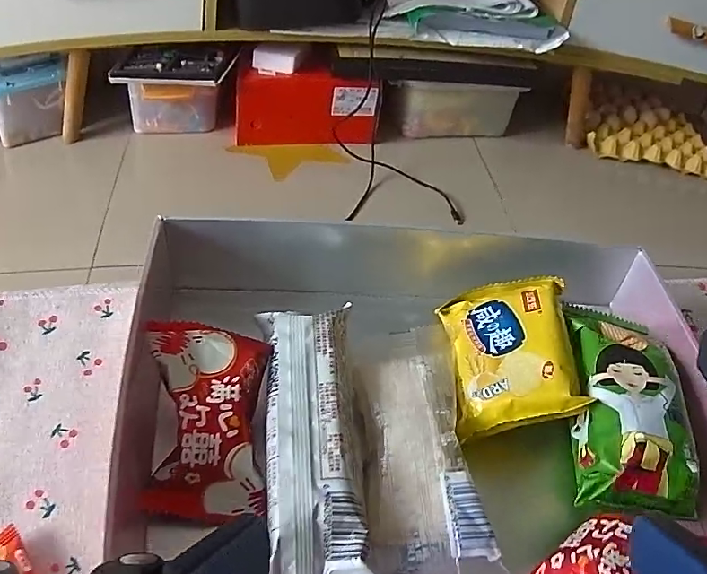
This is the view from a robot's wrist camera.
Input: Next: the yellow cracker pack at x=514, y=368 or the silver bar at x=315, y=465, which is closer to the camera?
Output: Should be the silver bar.
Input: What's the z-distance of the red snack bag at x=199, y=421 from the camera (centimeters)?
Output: Its depth is about 23.8 cm.
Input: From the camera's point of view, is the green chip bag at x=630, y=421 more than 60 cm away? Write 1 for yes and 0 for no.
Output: 0
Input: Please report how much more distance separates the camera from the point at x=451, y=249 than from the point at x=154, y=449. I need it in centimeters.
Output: by 8.3 cm
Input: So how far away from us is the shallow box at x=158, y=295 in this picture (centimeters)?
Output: The depth is 28.7 cm.
